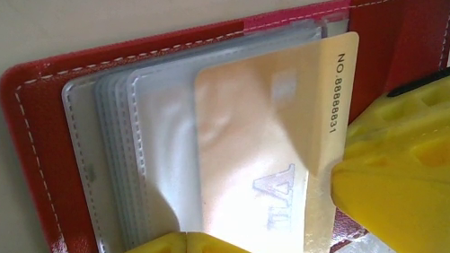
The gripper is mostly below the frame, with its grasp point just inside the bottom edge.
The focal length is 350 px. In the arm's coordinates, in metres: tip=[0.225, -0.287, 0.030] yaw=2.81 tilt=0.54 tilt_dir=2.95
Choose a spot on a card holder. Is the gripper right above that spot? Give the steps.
Card holder: at (37, 129)
Spot straight below the gripper: (162, 222)
Error right in the picture ≈ -0.030 m
Error up in the picture ≈ 0.039 m
Picture right, in the arm's axes = (cos(yaw), sin(yaw)) = (cos(2.81), sin(2.81)) = (-0.946, 0.326)
Picture up, in the arm's axes = (-sin(yaw), cos(yaw)) = (-0.326, -0.946)
Move = error right × picture right + error up × picture up = -0.030 × (-0.946, 0.326) + 0.039 × (-0.326, -0.946) = (0.016, -0.047) m
Target = tip + move = (0.225, -0.287) + (0.016, -0.047) = (0.241, -0.334) m
Distance to move = √(0.016² + (-0.047)²) = 0.050 m
Lined up (within 0.02 m)? 0.050 ≥ 0.02, so no
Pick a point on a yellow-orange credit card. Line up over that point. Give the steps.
Yellow-orange credit card: at (262, 156)
Spot straight below the gripper: (162, 222)
Error right in the picture ≈ 0.023 m
Error up in the picture ≈ 0.022 m
Picture right, in the arm's axes = (cos(yaw), sin(yaw)) = (cos(2.81), sin(2.81)) = (-0.946, 0.326)
Picture up, in the arm's axes = (-sin(yaw), cos(yaw)) = (-0.326, -0.946)
Move = error right × picture right + error up × picture up = 0.023 × (-0.946, 0.326) + 0.022 × (-0.326, -0.946) = (-0.029, -0.013) m
Target = tip + move = (0.225, -0.287) + (-0.029, -0.013) = (0.196, -0.300) m
Distance to move = √((-0.029)² + (-0.013)²) = 0.032 m
Lined up to begin with (within 0.02 m)? 0.032 ≥ 0.02, so no
